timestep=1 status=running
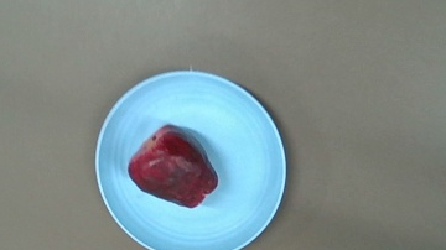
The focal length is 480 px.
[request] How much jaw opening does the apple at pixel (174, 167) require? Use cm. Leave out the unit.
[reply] 8.0
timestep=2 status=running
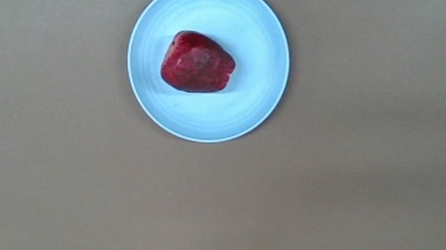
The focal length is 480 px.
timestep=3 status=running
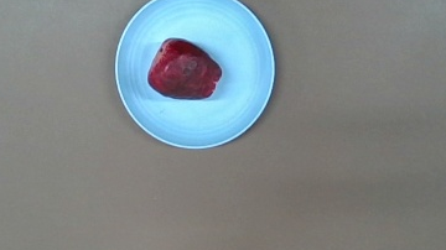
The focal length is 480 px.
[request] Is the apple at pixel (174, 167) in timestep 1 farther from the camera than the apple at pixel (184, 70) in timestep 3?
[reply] No.
